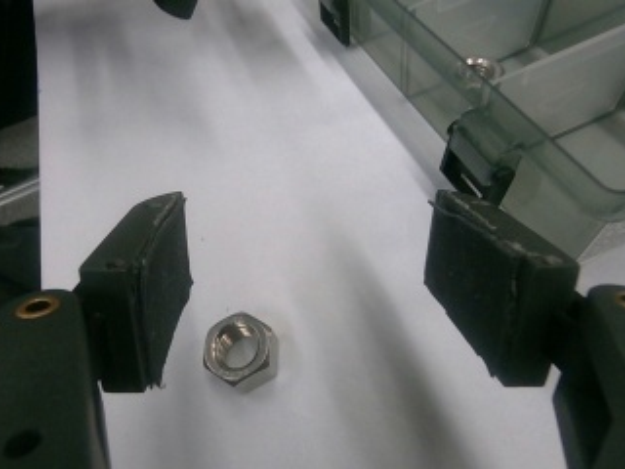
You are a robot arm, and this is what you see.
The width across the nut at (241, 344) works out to 2 centimetres.
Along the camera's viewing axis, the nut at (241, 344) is 14 centimetres out.
